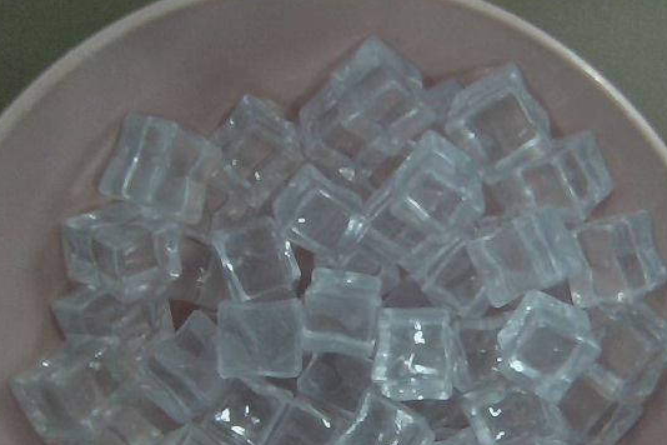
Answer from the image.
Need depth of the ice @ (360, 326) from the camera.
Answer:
18.2 centimeters
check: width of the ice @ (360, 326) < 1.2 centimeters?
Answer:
nope
